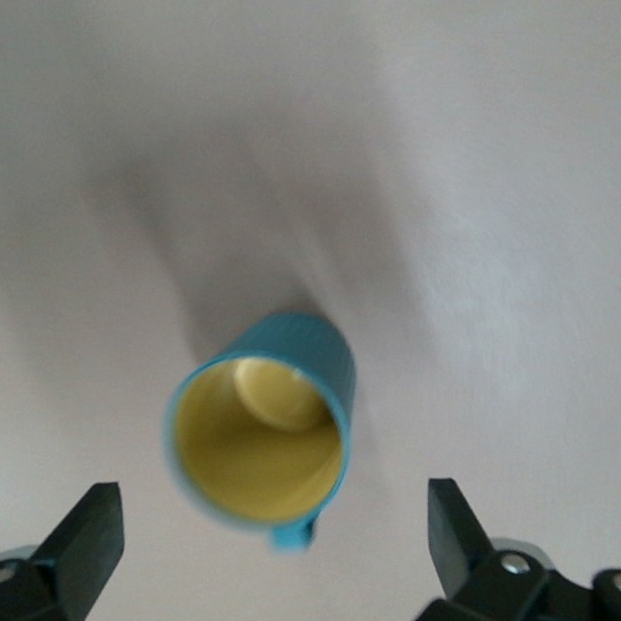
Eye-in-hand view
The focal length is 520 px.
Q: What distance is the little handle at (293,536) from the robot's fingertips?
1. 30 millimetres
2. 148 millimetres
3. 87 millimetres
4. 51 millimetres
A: 3
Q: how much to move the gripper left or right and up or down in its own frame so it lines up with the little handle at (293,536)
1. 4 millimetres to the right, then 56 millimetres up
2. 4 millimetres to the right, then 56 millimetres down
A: 2
